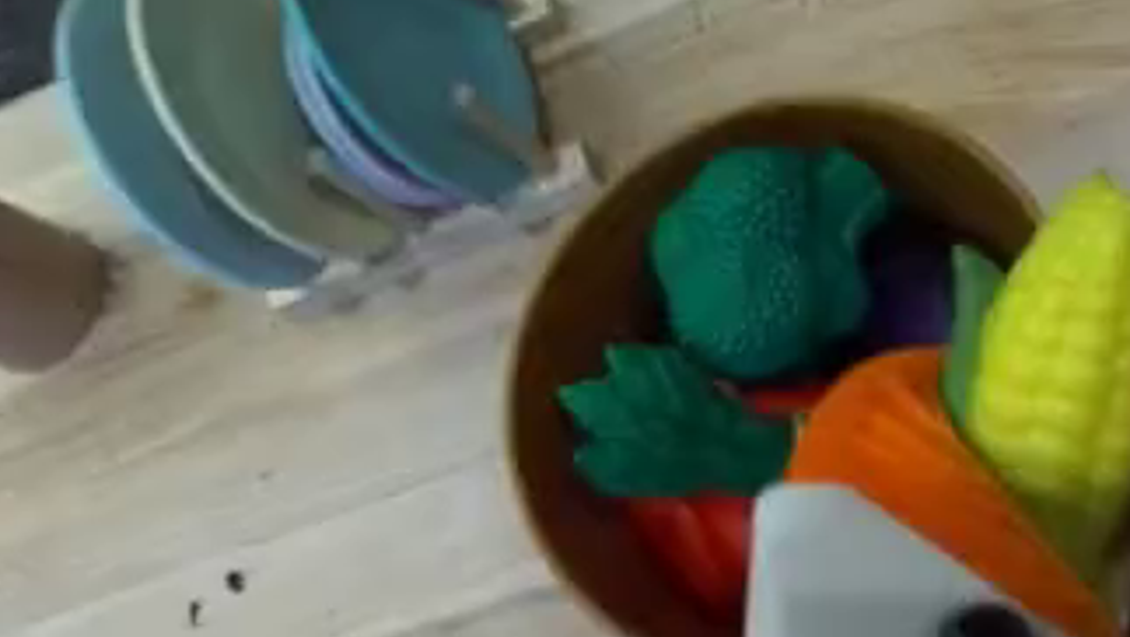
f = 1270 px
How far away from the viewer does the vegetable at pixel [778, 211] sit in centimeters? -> 29.2cm from the camera.
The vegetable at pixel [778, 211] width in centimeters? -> 4.9cm wide.
